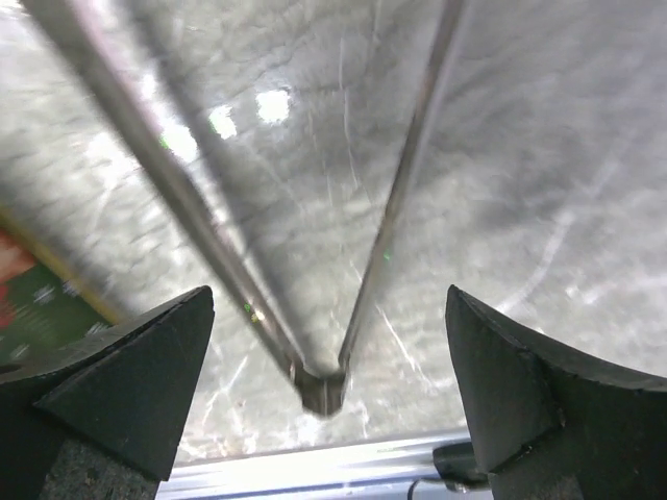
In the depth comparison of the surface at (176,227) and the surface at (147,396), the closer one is the surface at (147,396).
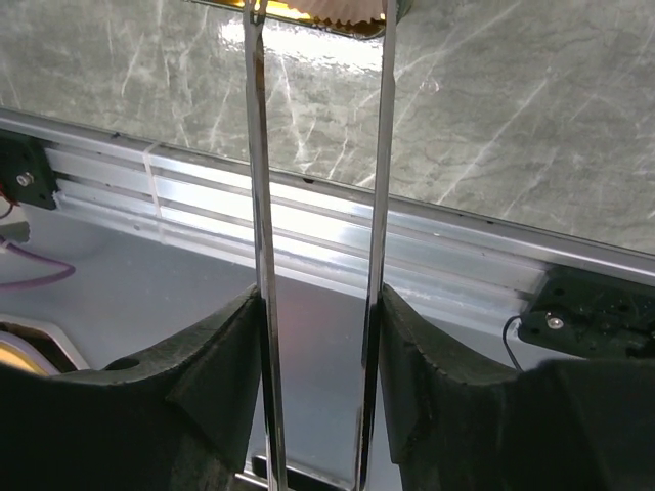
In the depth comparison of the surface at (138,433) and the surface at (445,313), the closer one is the surface at (138,433).
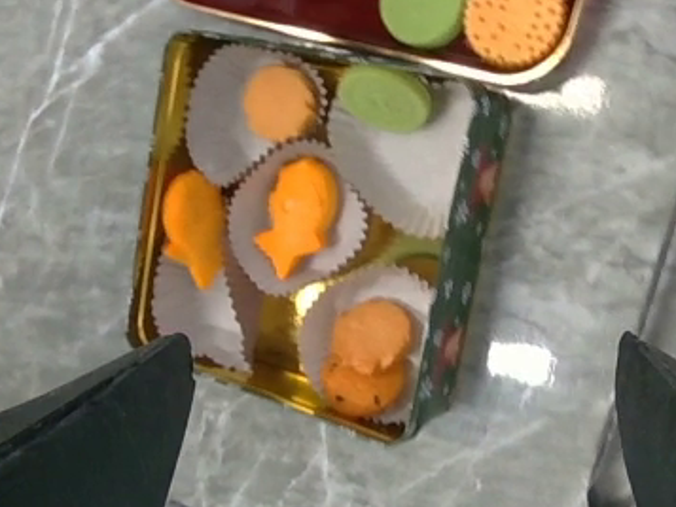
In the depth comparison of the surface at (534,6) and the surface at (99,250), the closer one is the surface at (534,6).
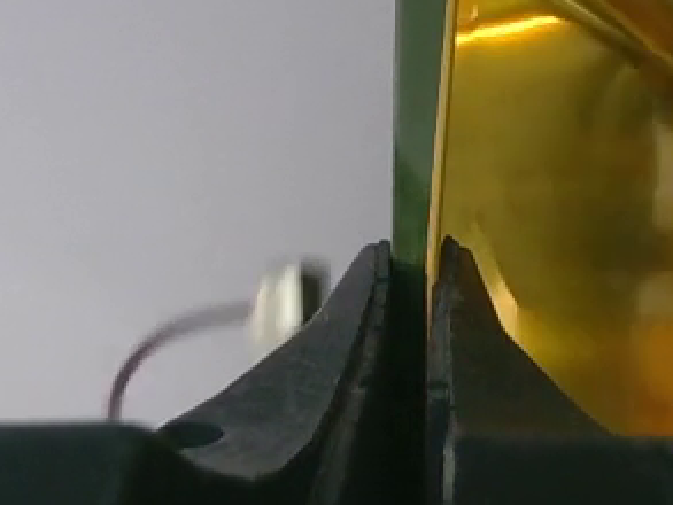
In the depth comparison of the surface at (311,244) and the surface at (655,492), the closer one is the surface at (655,492).
